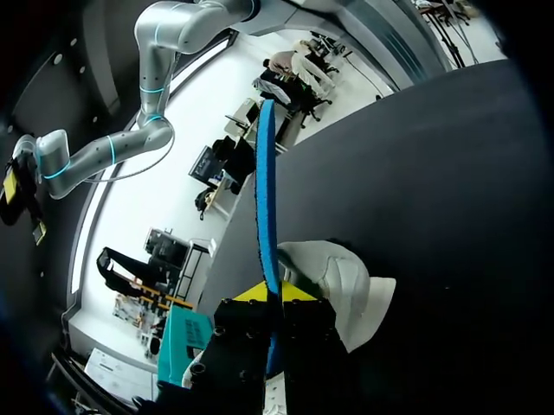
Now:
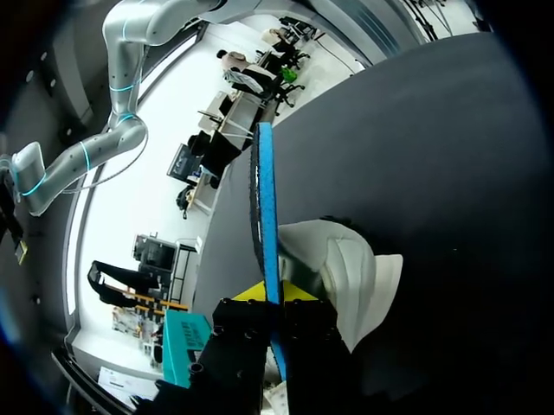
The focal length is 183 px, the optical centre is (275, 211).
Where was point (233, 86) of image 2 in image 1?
[261, 94]
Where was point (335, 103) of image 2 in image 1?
[357, 128]
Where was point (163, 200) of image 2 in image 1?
[181, 198]
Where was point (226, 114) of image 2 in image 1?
[252, 121]
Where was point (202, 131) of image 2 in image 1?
[227, 136]
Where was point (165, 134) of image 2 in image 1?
[191, 134]
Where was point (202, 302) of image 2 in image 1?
[208, 303]
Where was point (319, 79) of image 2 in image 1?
[347, 96]
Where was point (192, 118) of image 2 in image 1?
[219, 123]
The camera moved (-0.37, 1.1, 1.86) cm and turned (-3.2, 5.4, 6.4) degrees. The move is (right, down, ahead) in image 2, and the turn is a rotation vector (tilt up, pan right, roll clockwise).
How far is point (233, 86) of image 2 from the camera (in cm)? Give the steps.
Match in image 1: (261, 94)
Lens distortion: too large to triangulate
Depth ~ 216.1 cm
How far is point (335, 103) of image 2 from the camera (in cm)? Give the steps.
Match in image 1: (357, 128)
Lens distortion: too large to triangulate
Depth ~ 30.7 cm
